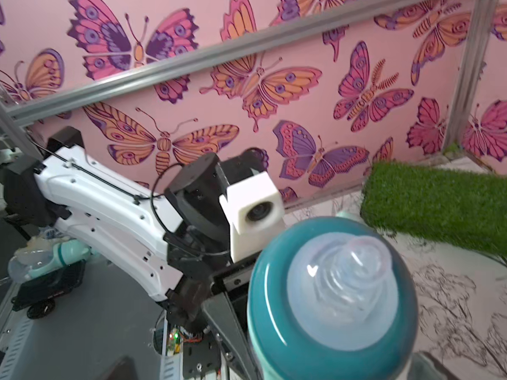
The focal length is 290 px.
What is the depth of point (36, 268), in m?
0.76
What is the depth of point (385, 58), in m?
0.66
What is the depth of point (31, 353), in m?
0.63
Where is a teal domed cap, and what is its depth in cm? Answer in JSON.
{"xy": [333, 374], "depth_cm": 9.3}
